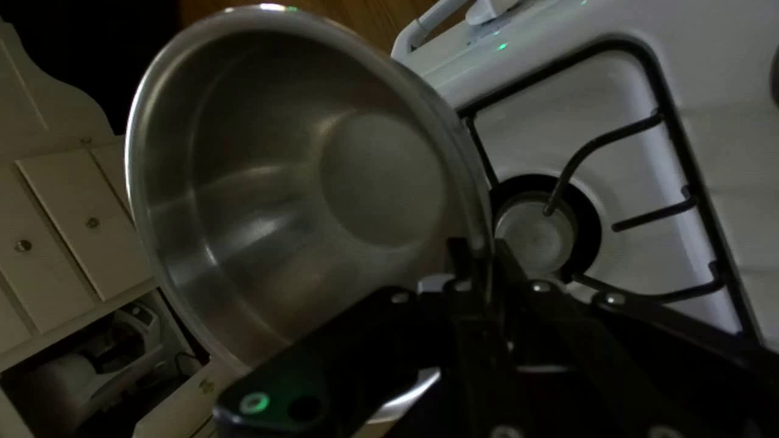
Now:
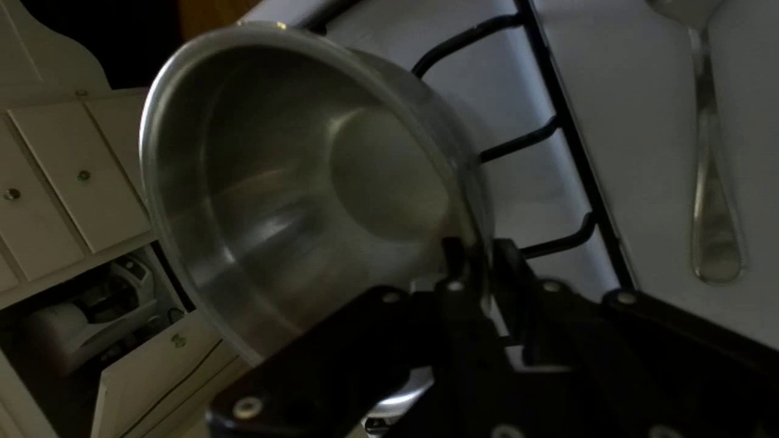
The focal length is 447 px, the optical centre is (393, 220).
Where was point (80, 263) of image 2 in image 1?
[90, 312]
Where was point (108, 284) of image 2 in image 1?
[110, 332]
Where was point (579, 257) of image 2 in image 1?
[698, 297]
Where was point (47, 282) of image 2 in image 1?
[59, 334]
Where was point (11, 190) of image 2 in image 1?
[22, 241]
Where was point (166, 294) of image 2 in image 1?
[173, 337]
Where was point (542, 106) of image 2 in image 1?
[669, 177]
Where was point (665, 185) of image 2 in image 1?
out of view
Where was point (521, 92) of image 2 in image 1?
[650, 165]
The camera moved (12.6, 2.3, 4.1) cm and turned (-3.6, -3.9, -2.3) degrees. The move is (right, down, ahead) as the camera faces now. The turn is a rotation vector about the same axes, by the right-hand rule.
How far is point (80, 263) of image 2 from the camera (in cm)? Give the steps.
In image 1: (90, 312)
Lens distortion: small
With the camera's turn undone = (90, 312) rotated by (3.6, 3.9, 2.3) degrees = (132, 269)
Disparity in x = 132 - 80 = 52 px
Pixels from centre = 132 - 393 = -261 px
Depth = (focal length × move right - pixels from centre × move ahead) / disparity = (447 × 12.6 - (-261) × 4.1) / 52 = (5632.2 - (-1070.1)) / 52 = 6702.3 / 52 = 128.9 cm
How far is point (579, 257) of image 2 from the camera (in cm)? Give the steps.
In image 1: (698, 297)
Lens distortion: small
With the camera's turn undone = (698, 297) rotated by (3.6, 3.9, 2.3) degrees = (738, 285)
Disparity in x = 738 - 579 = 159 px
Pixels from centre = 738 - 393 = 345 px
Depth = (focal length × move right - pixels from centre × move ahead) / disparity = (447 × 12.6 - 345 × 4.1) / 159 = (5632.2 - 1414.5) / 159 = 4217.7 / 159 = 26.5 cm
